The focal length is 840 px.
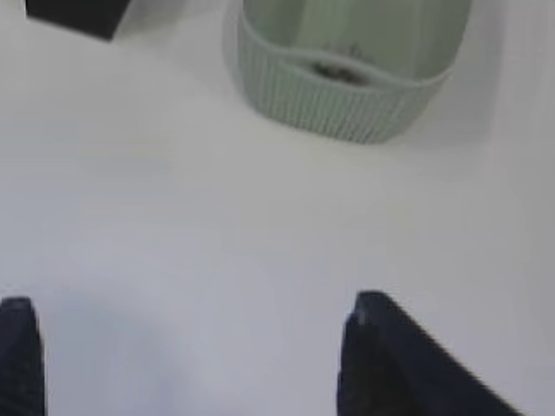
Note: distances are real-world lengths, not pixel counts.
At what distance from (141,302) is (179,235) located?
54 millimetres

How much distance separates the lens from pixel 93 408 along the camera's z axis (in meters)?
0.504

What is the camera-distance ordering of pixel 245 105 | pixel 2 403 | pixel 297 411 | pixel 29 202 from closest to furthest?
pixel 2 403
pixel 297 411
pixel 29 202
pixel 245 105

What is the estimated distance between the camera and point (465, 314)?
56.7 cm

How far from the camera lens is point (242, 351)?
0.534 meters

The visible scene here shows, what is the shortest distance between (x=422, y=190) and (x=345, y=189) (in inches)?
2.16

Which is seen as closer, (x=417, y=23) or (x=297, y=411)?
(x=297, y=411)

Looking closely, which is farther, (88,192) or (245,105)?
(245,105)

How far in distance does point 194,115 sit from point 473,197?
8.17 inches

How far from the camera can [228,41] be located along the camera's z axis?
0.654 m

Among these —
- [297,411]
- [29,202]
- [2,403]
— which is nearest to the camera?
[2,403]

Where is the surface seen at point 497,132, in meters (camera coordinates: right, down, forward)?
(0.163, -0.057, 0.643)

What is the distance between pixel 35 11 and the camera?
0.632 meters

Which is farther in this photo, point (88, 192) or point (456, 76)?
point (456, 76)

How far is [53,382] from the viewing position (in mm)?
508

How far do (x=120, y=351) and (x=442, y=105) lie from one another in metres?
0.306

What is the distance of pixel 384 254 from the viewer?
581 mm

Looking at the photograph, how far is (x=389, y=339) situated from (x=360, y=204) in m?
0.496

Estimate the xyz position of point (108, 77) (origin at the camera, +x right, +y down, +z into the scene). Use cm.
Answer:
(-12.8, -9.8, 62.4)

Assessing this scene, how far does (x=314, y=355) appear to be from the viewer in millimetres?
539

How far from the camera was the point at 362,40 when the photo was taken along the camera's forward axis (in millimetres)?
666

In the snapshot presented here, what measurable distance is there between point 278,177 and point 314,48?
0.395ft

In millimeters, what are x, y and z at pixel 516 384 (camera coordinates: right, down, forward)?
(146, 107, 548)
